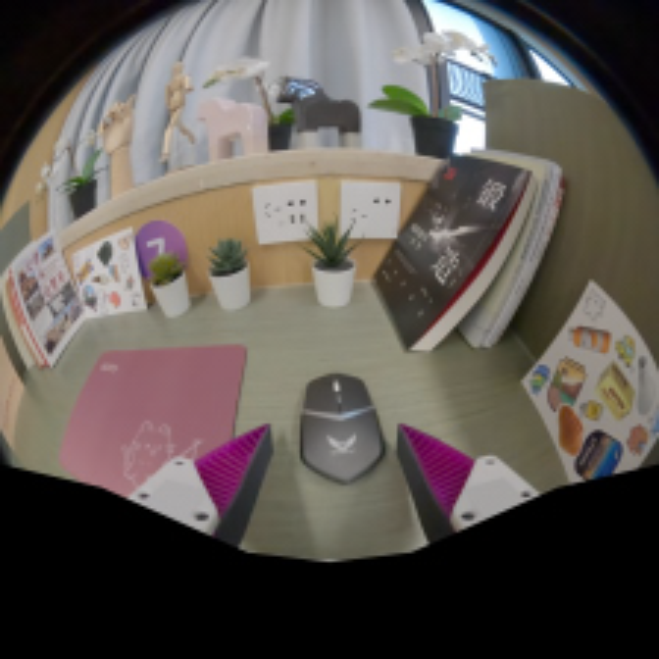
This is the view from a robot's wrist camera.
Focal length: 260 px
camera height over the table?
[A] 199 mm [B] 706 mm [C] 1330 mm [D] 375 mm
A
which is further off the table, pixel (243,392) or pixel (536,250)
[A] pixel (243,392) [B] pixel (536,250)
B
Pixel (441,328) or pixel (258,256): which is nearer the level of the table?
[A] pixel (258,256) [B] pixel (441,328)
B
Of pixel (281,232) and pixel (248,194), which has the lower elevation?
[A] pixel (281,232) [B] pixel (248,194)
A
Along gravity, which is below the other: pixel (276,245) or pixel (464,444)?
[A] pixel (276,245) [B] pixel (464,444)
B
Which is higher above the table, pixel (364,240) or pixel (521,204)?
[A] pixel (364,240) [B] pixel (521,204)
B
